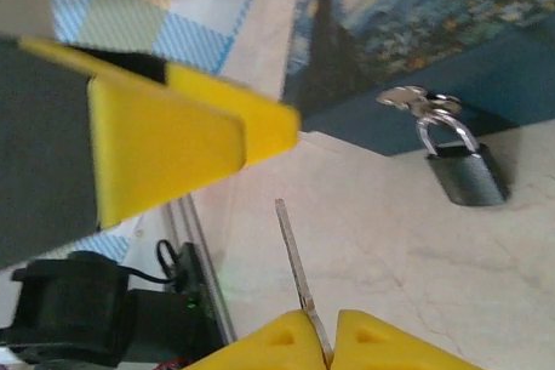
Need the padlock at (467, 171)'s length.
[1] 5.1 centimetres [2] 2.8 centimetres
[1]

I want to know how far the padlock at (467, 171) is from the camera.
[1] 21.0 centimetres [2] 12.3 centimetres
[1]

